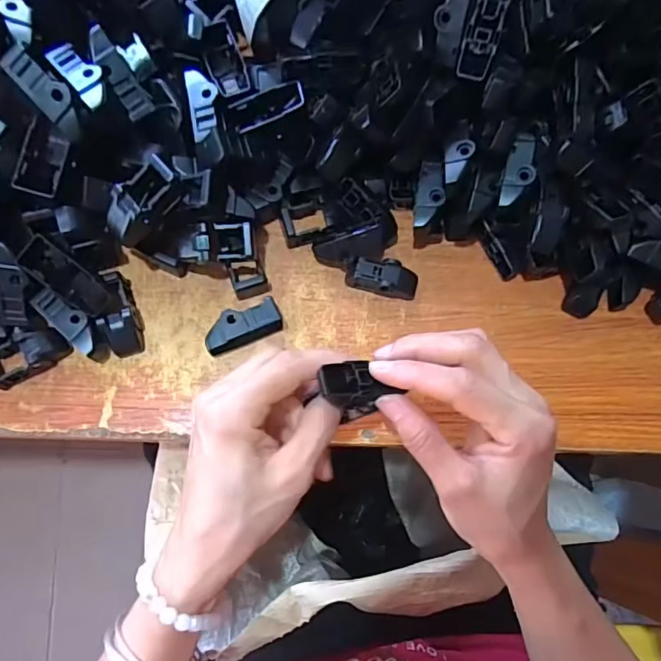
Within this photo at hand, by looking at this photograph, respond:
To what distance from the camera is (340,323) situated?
34.6cm

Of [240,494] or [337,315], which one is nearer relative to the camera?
[240,494]

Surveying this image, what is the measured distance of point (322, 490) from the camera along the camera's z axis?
0.578 metres

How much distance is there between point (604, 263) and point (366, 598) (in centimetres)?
26.9

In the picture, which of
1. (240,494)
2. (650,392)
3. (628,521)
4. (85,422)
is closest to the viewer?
(240,494)

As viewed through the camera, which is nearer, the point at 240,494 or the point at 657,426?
the point at 240,494

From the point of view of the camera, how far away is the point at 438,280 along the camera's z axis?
35.9 centimetres

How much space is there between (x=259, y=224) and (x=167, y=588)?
23.3cm

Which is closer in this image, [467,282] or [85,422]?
[85,422]

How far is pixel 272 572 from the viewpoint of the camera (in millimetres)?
422

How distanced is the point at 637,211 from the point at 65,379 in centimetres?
37.7

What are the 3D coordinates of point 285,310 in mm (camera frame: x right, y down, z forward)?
(-31, -10, 346)

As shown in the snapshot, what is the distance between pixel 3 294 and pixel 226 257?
13.1 cm

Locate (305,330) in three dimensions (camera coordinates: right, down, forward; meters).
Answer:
(-0.017, 0.003, 0.343)

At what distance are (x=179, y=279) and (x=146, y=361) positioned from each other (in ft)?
0.192

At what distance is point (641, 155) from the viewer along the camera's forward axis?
33.1 cm

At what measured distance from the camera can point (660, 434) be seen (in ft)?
1.114

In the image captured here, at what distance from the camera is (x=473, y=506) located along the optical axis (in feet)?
0.775

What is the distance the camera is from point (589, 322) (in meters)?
0.355

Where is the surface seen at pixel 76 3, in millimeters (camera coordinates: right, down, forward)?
(-142, -177, 316)

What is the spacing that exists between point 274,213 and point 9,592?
1.007 m

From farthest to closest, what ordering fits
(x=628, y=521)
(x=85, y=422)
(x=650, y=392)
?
(x=628, y=521) → (x=650, y=392) → (x=85, y=422)

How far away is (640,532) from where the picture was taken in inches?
26.20
